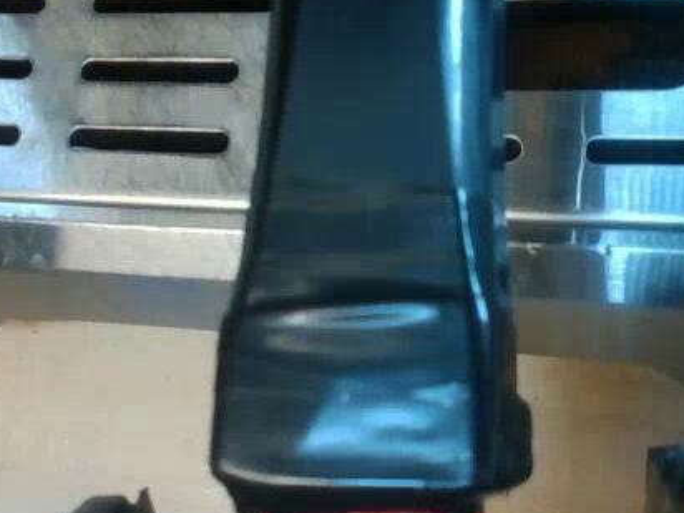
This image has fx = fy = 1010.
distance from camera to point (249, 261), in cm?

9.2

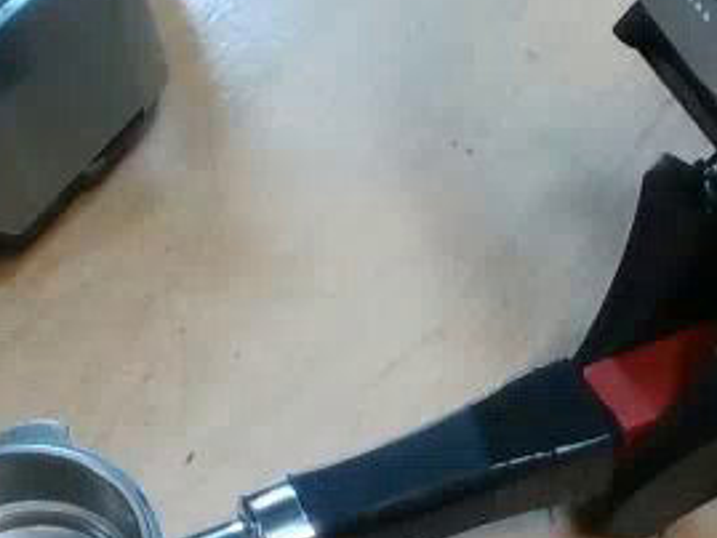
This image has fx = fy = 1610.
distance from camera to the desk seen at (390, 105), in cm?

46.9

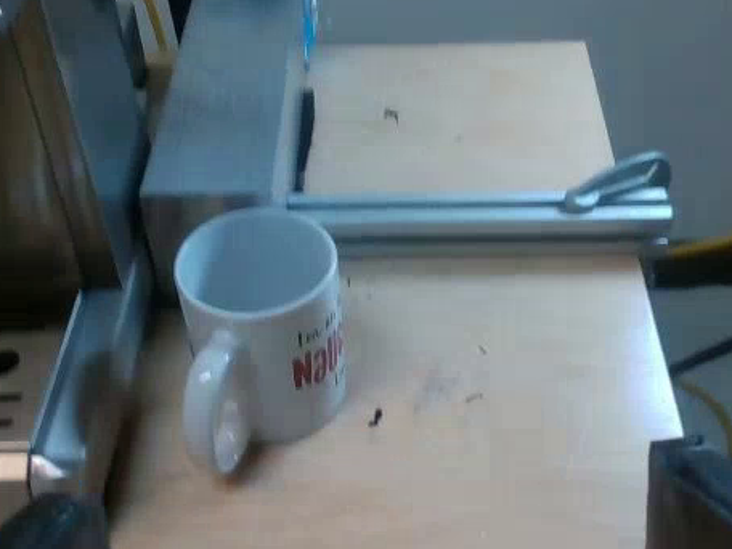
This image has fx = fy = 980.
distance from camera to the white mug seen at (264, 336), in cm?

46.0

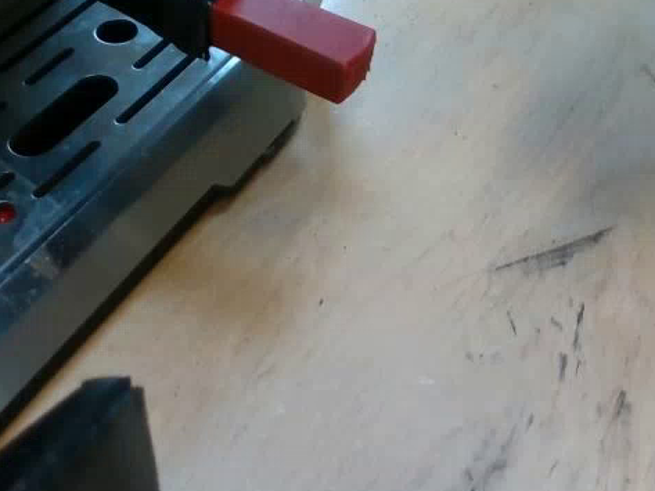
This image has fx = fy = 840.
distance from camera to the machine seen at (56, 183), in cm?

33.4

